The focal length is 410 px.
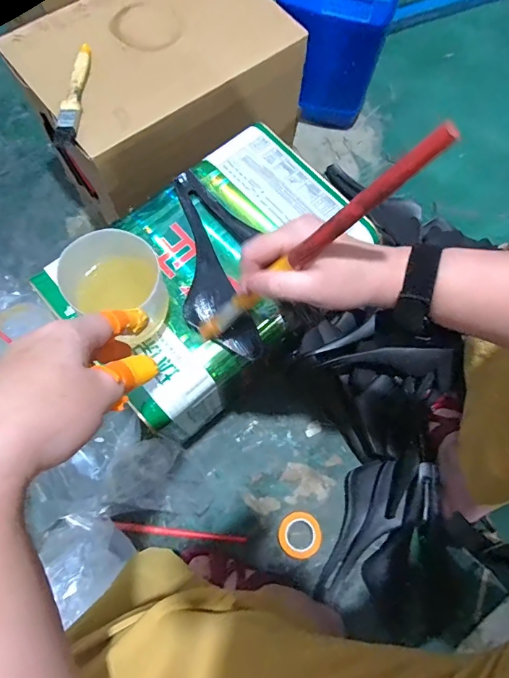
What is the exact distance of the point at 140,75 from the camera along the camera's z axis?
53.2 centimetres

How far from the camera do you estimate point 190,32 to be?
1.825 ft

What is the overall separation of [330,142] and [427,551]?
738 millimetres

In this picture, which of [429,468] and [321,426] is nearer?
[429,468]

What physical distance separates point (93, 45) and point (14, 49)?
10.4 centimetres

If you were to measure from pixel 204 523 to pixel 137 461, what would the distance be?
0.435 ft

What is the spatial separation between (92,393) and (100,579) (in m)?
0.424

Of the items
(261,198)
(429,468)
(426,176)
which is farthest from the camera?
(426,176)

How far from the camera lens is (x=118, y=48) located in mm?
541

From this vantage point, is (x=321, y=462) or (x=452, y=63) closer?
(x=321, y=462)

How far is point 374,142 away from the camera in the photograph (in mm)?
817

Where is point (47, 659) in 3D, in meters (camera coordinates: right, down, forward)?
(-0.081, 0.126, 0.162)

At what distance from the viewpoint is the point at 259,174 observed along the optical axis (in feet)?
1.635

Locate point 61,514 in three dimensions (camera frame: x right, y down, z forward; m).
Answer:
(-0.268, 0.243, 0.569)

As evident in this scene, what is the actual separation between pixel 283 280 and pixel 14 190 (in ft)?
2.226

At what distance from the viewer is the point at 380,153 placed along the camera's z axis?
2.649ft

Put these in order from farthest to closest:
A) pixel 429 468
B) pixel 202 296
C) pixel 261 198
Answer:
pixel 429 468 > pixel 261 198 > pixel 202 296

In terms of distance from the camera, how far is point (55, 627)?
0.172 metres

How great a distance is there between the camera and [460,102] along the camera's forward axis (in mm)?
858

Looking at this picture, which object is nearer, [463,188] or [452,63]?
[463,188]

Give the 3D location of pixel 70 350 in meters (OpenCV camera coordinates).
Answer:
(-0.095, 0.006, 0.211)

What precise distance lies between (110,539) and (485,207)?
0.841 metres

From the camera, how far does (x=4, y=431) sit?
17.1cm
